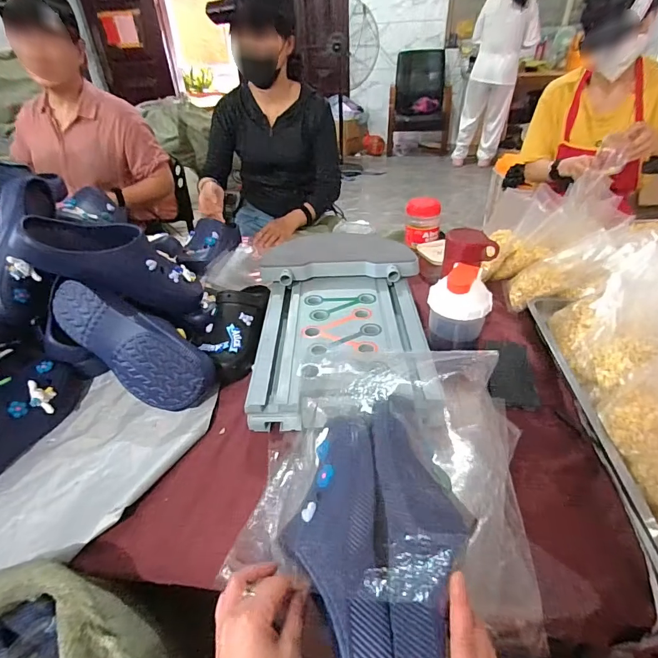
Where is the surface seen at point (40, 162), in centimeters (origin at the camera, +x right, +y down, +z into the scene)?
(-102.8, -59.5, 142.9)

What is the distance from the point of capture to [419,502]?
40.9 cm

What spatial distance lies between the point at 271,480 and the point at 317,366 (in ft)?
0.625

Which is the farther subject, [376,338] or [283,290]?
[283,290]

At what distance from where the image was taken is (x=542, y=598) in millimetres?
450

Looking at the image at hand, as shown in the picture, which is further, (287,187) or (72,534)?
(287,187)

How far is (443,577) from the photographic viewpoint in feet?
1.166

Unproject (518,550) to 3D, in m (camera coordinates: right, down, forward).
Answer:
(0.222, 0.259, 0.473)

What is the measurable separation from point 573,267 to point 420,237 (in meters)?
0.388

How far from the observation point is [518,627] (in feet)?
1.397

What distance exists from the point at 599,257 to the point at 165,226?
1.536 metres

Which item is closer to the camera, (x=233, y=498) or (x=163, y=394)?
(x=233, y=498)

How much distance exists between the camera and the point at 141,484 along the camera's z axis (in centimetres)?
57.5

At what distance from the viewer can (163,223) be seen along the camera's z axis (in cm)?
167.5

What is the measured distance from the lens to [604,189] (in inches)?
41.08

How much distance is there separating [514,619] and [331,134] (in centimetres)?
142.1

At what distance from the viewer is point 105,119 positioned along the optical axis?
4.397 ft

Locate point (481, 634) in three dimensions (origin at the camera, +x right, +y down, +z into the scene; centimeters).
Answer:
(13.4, 26.9, 35.6)

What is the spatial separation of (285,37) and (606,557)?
140.3 cm

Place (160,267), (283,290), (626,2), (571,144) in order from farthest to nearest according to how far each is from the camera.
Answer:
(571,144) > (626,2) > (283,290) > (160,267)

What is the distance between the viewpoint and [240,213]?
1531 millimetres

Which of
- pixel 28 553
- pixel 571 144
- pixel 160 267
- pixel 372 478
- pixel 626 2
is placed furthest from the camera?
pixel 571 144

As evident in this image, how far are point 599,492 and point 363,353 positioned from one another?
1.236 ft
